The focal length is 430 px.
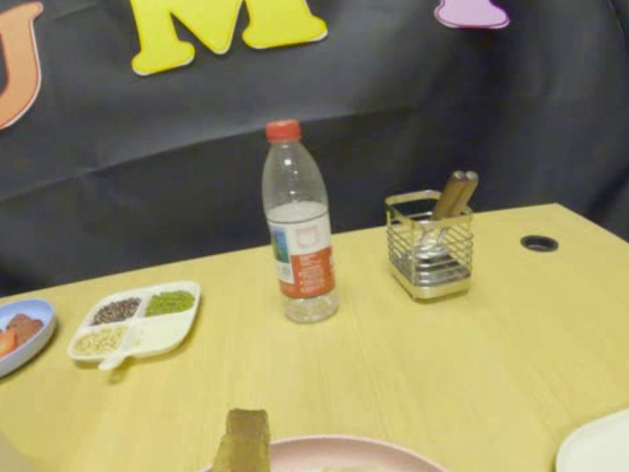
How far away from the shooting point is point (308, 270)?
430 mm

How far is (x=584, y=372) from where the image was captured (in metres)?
0.307

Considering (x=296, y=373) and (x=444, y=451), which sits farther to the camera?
(x=296, y=373)

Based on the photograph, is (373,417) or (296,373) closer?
(373,417)

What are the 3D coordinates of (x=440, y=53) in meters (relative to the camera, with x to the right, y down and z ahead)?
(0.255, -0.418, 0.737)

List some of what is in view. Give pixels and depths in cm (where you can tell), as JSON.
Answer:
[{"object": "table", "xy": [459, 362], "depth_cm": 35.3}, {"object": "water bottle", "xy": [297, 224]}, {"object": "wire holder", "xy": [432, 243]}, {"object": "white divided tray", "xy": [136, 323], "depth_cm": 46.0}, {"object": "small blue dish", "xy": [3, 339], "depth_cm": 43.2}]

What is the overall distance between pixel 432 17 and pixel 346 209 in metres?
0.493

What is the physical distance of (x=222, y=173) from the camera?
75.5 centimetres

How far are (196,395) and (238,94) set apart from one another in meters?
0.598

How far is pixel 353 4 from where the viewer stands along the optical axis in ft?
2.277

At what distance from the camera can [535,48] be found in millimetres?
732

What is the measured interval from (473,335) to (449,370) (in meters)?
0.069

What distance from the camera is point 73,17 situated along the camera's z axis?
0.613m

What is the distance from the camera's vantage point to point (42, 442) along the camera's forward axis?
0.916ft

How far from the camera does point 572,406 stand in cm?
27.0

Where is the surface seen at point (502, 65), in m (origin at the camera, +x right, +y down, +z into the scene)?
(0.395, -0.418, 0.749)

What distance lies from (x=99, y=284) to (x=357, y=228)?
1.608ft

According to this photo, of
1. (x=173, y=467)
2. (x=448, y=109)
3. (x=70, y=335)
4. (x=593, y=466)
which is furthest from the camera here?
(x=448, y=109)
